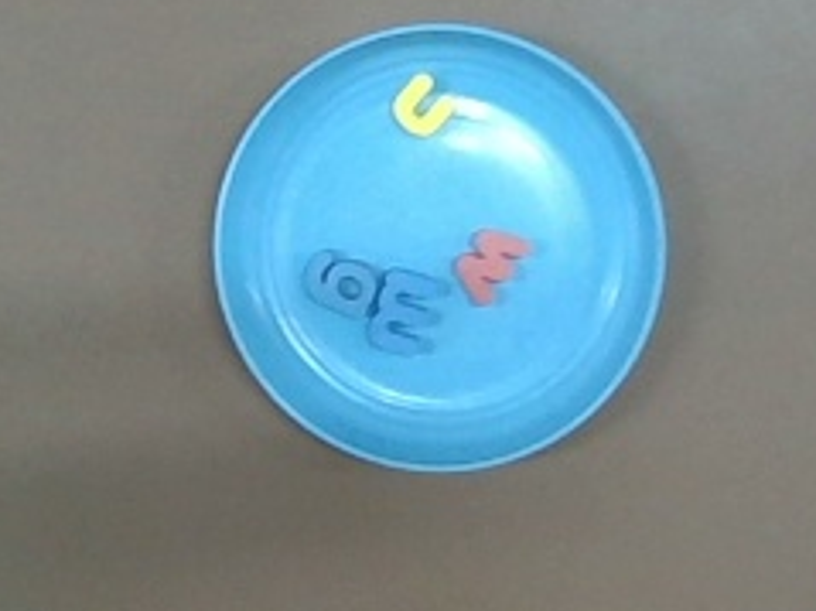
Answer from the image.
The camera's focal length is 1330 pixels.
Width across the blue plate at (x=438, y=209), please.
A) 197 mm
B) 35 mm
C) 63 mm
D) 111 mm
A) 197 mm
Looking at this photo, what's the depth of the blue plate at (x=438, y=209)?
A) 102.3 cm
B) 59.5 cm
B) 59.5 cm
